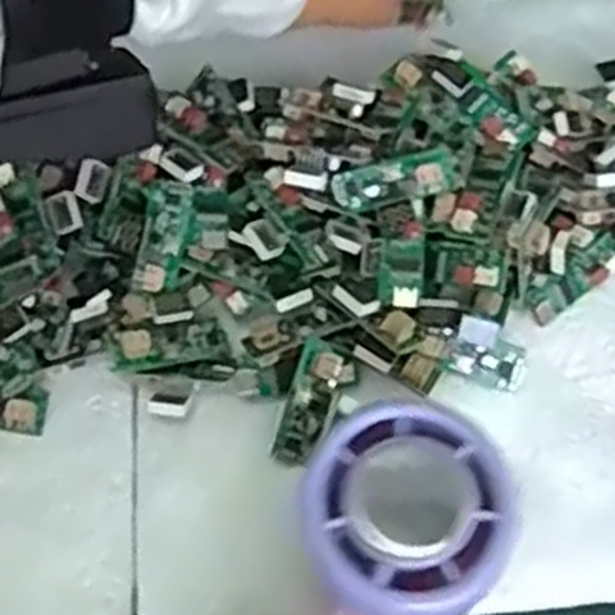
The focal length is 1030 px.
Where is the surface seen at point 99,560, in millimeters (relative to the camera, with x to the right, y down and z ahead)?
(-62, 75, 317)

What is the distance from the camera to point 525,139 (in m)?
0.37

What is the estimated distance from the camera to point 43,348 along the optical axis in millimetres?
339

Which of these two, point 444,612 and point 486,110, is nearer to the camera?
point 444,612

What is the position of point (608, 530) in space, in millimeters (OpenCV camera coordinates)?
(92, 68, 321)

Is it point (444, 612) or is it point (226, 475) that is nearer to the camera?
point (444, 612)

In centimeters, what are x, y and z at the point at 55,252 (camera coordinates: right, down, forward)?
(-8.2, -1.8, 33.8)

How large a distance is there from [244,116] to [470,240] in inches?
3.54

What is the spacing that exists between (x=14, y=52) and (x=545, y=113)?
194mm

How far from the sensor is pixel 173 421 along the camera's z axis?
339 millimetres

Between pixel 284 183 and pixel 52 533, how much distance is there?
0.425 feet

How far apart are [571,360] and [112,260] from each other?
15.9 cm

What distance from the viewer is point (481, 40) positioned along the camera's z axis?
42.4cm

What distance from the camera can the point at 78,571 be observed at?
316 millimetres

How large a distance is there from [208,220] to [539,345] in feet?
0.39

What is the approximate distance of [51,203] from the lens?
341mm

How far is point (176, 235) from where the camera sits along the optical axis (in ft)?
1.12

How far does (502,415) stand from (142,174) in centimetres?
14.3

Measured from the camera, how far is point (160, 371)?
1.104 ft

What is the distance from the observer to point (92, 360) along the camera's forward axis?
34.6 cm
